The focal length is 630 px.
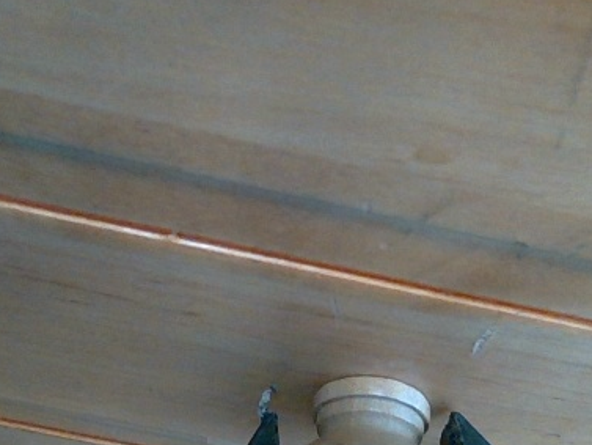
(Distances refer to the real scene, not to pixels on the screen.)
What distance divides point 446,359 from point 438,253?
0.86 inches

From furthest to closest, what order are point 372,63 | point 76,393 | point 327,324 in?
point 76,393, point 327,324, point 372,63

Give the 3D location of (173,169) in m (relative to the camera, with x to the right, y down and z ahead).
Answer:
(-0.013, -0.005, 0.066)

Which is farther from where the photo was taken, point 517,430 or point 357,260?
point 517,430

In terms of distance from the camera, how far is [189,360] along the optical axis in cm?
9.4

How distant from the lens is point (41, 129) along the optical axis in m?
0.07

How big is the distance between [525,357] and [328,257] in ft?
0.11

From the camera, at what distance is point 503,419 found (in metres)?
0.10

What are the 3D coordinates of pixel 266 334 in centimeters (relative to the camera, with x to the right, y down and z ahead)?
(-0.4, 1.5, 8.6)

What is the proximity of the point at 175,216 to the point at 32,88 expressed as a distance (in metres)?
0.02

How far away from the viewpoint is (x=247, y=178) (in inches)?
2.61

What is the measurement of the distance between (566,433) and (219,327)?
0.06 m

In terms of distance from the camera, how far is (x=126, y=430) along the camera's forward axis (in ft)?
0.41

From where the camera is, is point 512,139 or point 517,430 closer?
point 512,139

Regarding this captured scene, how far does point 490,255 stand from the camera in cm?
7.1

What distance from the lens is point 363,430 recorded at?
8.3 centimetres

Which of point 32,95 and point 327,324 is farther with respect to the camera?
point 327,324

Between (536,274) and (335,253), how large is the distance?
0.02 meters

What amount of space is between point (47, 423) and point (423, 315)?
0.09m

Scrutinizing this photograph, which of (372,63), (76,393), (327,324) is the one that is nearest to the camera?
(372,63)

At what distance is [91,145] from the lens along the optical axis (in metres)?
0.07

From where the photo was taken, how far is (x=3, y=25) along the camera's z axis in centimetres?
6.0

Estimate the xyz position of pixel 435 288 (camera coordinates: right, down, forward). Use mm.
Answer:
(17, 8, 76)
